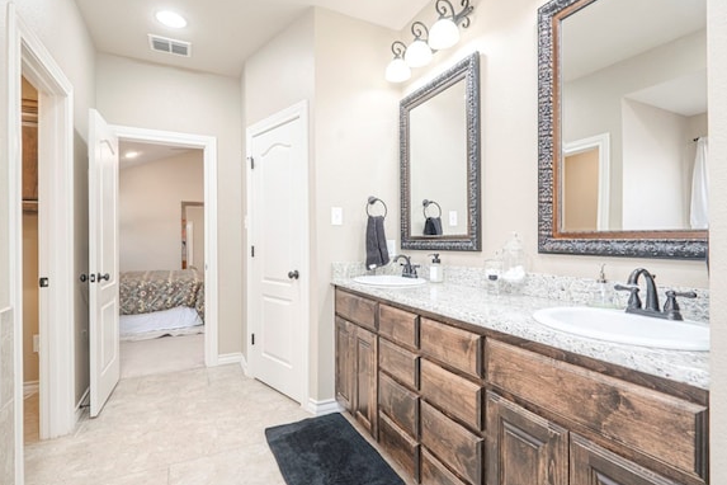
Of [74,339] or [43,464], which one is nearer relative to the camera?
[43,464]

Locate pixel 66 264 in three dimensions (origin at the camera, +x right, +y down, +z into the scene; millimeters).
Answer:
(-1812, 134, 2303)

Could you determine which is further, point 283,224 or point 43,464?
point 283,224

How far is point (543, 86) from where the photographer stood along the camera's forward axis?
5.33ft

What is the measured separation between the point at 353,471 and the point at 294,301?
1180 mm

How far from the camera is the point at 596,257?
146 cm

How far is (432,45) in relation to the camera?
7.12 ft

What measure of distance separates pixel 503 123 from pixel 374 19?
1.39 metres

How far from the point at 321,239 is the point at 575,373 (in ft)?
5.93

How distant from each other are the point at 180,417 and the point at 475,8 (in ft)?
10.2

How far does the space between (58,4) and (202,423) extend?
2.65 meters

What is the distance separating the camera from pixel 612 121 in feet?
4.69

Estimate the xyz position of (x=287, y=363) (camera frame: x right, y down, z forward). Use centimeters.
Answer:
(-56, 90, 278)

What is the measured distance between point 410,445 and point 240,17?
2903 mm

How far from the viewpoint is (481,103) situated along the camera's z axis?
2.00 metres

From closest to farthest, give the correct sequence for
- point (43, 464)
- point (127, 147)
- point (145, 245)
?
point (43, 464) → point (127, 147) → point (145, 245)

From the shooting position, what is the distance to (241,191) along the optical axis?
11.6ft

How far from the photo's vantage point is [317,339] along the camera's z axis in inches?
99.6

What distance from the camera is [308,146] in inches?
100

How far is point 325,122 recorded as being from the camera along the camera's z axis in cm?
251

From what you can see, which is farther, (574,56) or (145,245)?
(145,245)

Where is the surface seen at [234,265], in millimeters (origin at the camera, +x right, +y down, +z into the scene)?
(-1230, 221, 3561)

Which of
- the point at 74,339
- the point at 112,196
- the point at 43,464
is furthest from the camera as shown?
the point at 112,196
